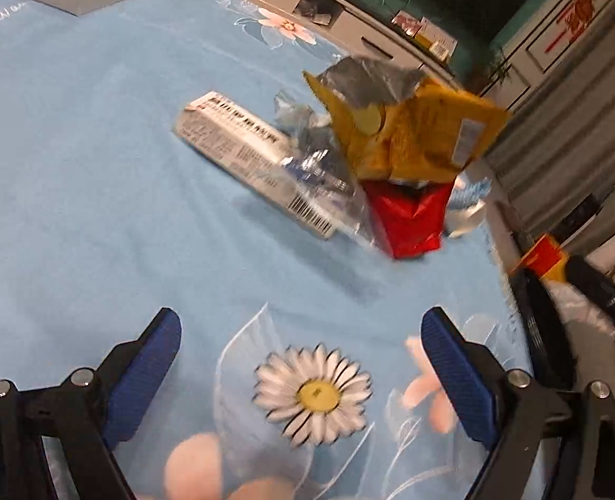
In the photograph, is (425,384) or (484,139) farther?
(425,384)

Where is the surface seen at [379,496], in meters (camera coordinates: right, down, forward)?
(0.042, 0.144, 0.146)

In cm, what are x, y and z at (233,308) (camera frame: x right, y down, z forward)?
(-3.8, 3.1, 16.5)

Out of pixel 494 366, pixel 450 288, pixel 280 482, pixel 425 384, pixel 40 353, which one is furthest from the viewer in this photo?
pixel 450 288

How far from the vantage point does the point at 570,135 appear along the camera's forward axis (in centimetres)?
173.9

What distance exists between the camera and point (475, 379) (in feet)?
0.247

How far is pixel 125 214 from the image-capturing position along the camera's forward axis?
0.511 feet

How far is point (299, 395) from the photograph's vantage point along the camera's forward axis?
159 millimetres

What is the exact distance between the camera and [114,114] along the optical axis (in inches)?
7.15

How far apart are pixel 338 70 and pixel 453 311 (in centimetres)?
22.2

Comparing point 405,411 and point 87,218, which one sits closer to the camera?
point 87,218

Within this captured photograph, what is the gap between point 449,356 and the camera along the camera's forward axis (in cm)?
9.3

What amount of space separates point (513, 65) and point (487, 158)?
881 mm

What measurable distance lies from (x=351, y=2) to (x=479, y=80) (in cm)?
115.5

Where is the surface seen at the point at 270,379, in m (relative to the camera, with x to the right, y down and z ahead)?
(-0.018, 0.066, 0.156)

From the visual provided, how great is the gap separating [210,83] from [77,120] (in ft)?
0.433

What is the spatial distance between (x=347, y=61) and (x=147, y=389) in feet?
0.674

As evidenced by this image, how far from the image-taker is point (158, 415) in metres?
0.117

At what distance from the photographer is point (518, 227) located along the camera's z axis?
194.7 cm

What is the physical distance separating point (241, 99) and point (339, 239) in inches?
6.09

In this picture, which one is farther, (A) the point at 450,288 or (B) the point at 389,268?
(A) the point at 450,288

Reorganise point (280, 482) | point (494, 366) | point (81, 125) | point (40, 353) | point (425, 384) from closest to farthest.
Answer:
point (494, 366), point (40, 353), point (280, 482), point (81, 125), point (425, 384)

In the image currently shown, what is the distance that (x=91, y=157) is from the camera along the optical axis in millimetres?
158
